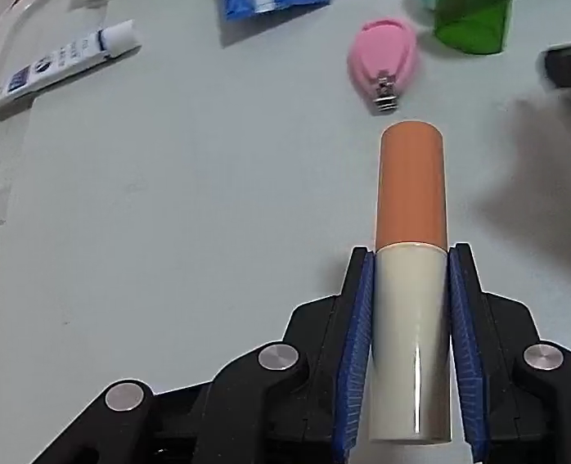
[request] Depth reading at the spot at pixel x=348, y=244?
[reply] roughly 0.194 m
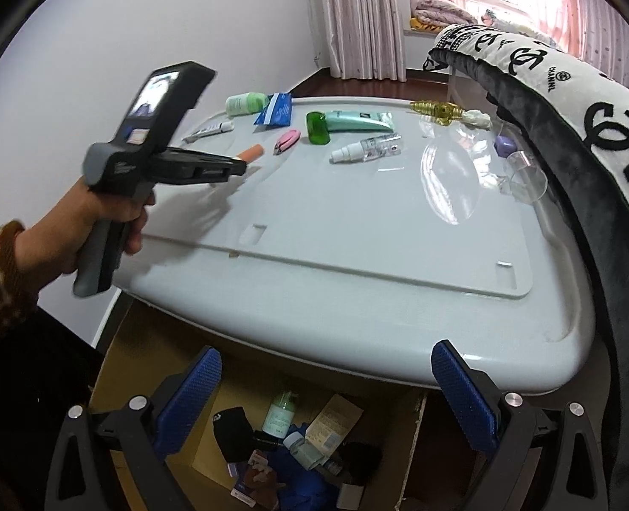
[request] Depth reading at the spot at pixel x=244, y=143?
[reply] roughly 0.380 m
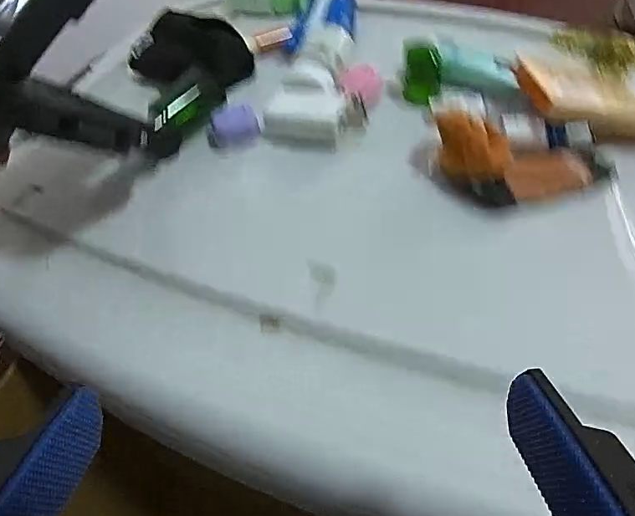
[request] Depth reading at the spot at pixel x=513, y=355?
[reply] roughly 0.216 m
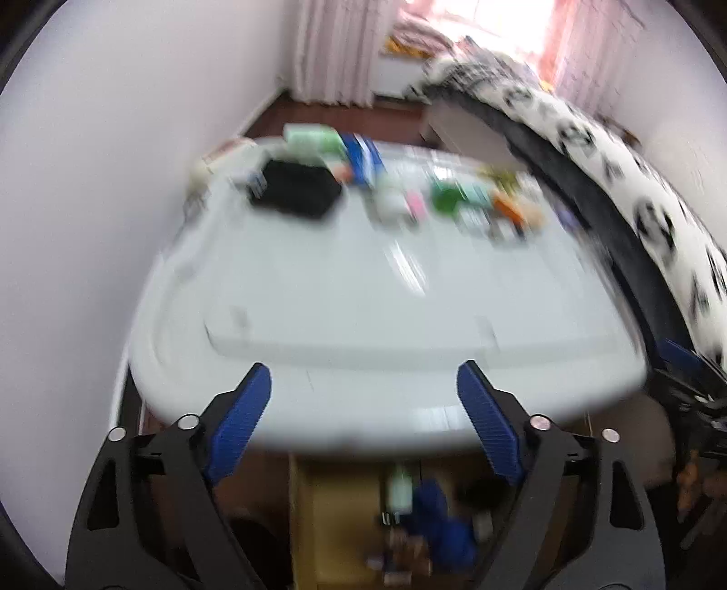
[request] Depth reading at the spot at pixel x=327, y=440?
[reply] roughly 0.176 m
